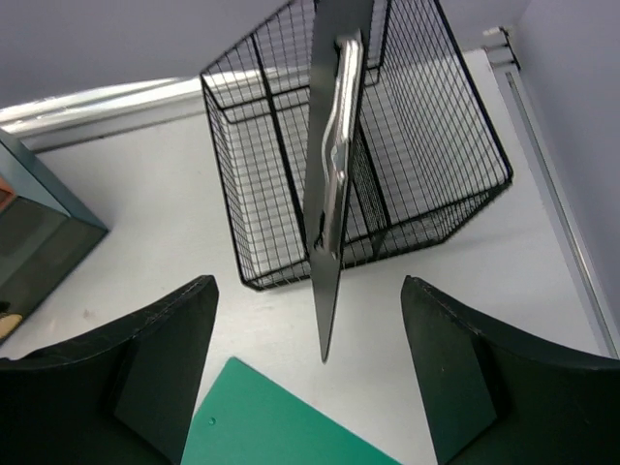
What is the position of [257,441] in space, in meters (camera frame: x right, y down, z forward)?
(-0.058, 0.248, 0.447)

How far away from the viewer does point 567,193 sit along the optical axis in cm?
49.5

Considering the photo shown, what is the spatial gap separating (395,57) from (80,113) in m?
0.480

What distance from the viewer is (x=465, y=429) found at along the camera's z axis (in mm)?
86

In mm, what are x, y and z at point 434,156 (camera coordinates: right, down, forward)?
(173, -101, 514)

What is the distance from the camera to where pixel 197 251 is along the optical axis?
51.6cm

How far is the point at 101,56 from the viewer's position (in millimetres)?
510

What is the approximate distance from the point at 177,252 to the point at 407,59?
16.44 inches

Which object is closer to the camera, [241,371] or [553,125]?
[241,371]

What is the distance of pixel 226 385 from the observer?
467mm

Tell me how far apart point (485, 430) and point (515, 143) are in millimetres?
526

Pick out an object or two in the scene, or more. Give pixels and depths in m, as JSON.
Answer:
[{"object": "basket", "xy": [426, 116], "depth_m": 0.526}]

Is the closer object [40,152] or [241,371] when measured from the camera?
[241,371]

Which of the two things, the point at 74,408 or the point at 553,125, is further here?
the point at 553,125

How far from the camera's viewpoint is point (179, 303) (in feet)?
0.364

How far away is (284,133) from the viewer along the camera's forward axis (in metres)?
0.544

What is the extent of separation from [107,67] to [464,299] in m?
0.573

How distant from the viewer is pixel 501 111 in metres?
0.525
